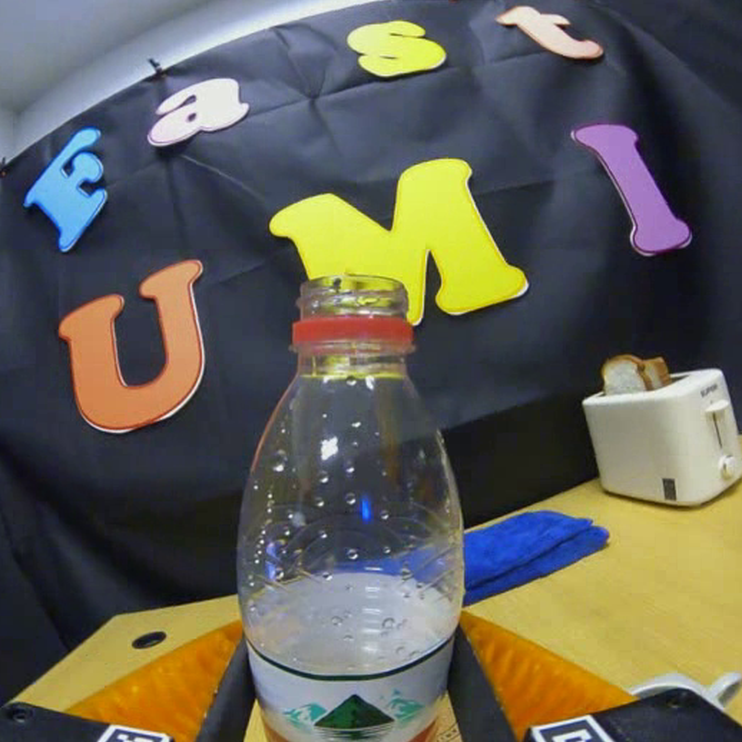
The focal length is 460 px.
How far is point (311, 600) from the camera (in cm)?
9.2
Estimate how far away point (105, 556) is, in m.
0.680
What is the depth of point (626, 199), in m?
0.570
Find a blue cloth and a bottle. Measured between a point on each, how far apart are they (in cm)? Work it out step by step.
Blue cloth: pixel (537, 540), depth ≈ 44.4 cm
Bottle: pixel (353, 526), depth ≈ 9.3 cm
Offset across the image ≈ 22.3 cm
Depth offset = 44.4 - 9.3 = 35.1 cm
Straight-line distance = sqrt(offset across the image^2 + depth offset^2) = sqrt(22.3^2 + 35.1^2) = 41.6 cm
